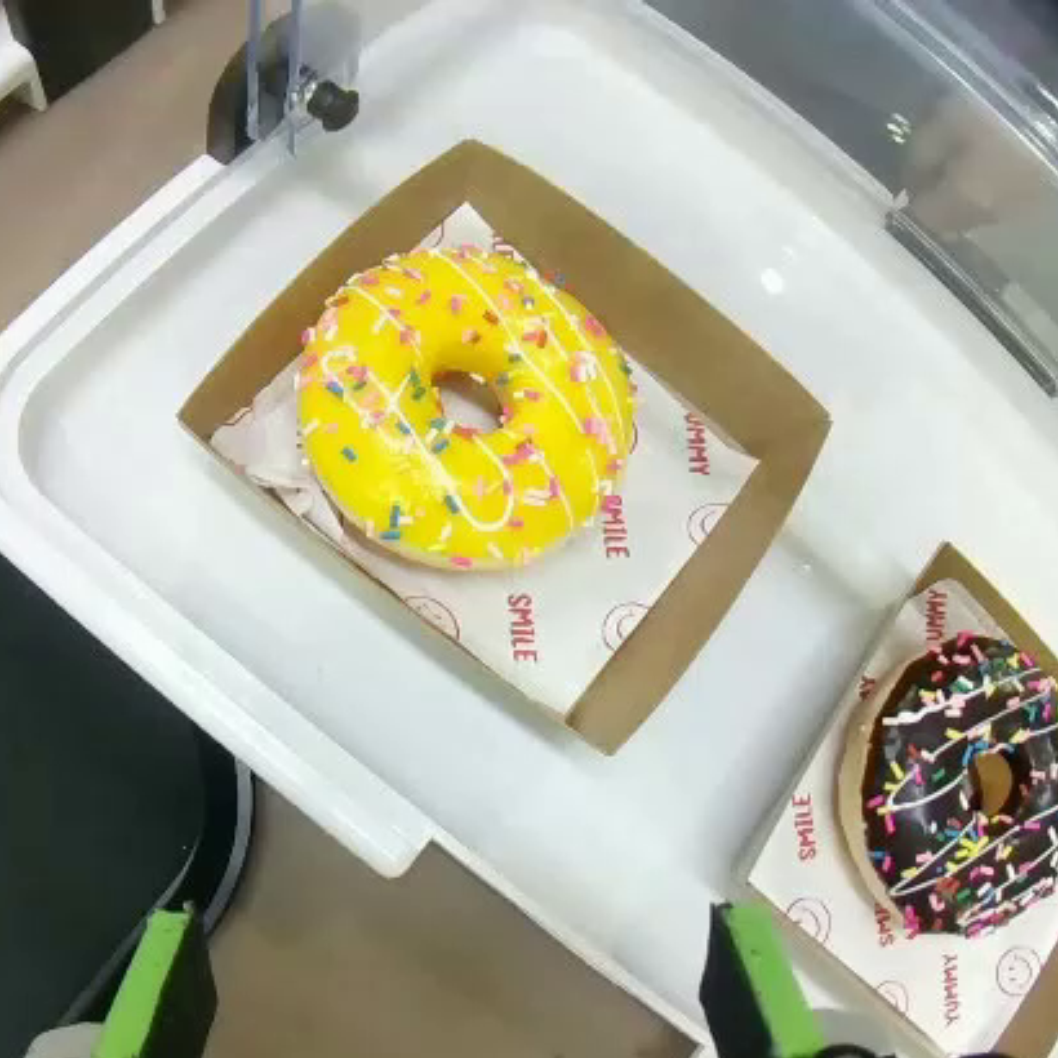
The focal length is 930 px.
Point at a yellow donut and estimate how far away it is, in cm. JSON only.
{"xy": [452, 496], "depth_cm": 23.1}
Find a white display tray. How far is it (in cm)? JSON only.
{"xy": [344, 703], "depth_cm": 24.6}
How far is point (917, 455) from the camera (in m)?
0.298
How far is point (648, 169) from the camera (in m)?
0.301
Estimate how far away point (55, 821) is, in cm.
24.0
